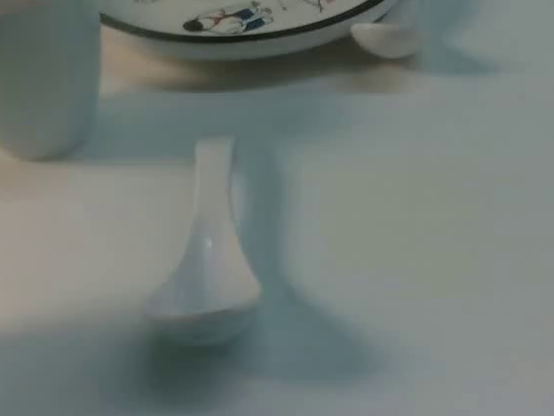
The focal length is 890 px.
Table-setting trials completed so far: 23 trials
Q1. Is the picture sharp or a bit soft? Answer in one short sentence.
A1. The picture is a bit soft and blurry.

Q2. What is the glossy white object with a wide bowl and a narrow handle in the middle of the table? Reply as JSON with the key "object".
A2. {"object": "spoon"}

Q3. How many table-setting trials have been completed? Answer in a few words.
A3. 23 trials

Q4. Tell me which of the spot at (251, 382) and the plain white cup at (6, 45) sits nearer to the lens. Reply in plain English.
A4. I'd say the spot at (251, 382).

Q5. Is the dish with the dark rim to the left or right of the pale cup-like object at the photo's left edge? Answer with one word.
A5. Right

